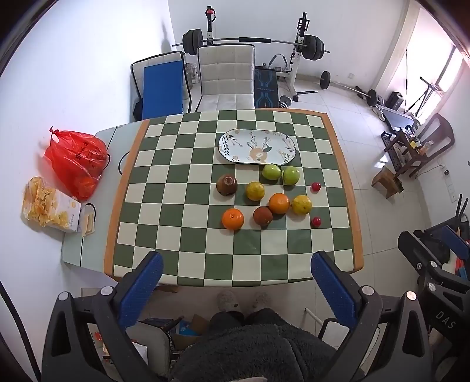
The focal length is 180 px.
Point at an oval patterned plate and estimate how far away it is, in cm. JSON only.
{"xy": [257, 146], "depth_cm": 63.3}
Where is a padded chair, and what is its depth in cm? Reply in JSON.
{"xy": [226, 76], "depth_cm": 109.4}
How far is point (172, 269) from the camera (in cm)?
47.5
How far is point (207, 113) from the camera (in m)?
0.717
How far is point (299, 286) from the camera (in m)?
1.075
